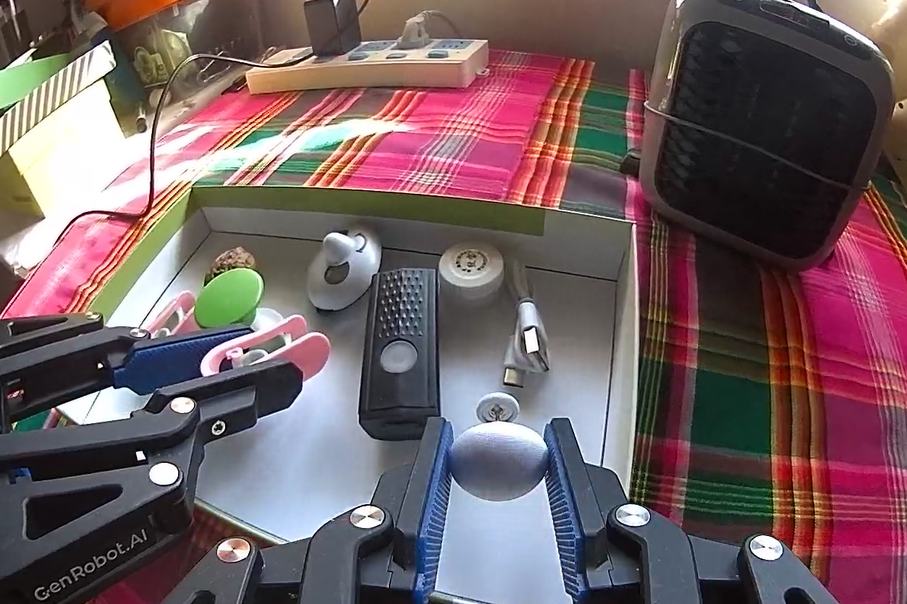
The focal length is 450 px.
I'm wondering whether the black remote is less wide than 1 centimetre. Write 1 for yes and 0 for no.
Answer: 0
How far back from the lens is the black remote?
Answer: The camera is 14.8 centimetres from the black remote.
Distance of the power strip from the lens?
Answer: About 33.0 centimetres from the camera.
